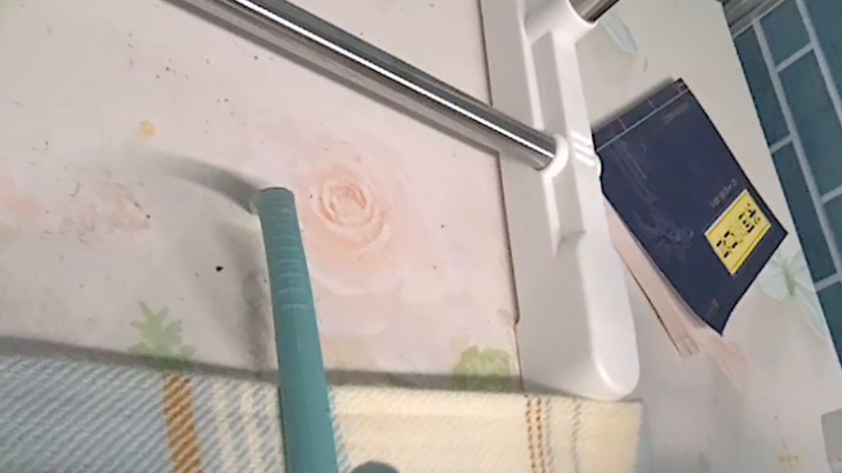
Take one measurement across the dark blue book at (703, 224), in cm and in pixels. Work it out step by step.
Real size: about 13.3 cm
Edges: (625, 109), (747, 288)
Size in pixels = sqrt((747 - 625)^2 + (288 - 109)^2) = 217 px
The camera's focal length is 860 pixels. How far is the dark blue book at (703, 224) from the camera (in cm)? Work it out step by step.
Distance from the camera = focal length * real size / size in pixels = 860 * 13.3 / 217 = 52.7 cm
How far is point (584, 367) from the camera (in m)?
0.371
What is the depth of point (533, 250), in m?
0.410
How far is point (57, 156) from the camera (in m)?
0.287
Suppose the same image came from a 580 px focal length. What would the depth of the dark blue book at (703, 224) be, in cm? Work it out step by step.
Distance from the camera = focal length * real size / size in pixels = 580 * 13.3 / 217 = 35.5 cm
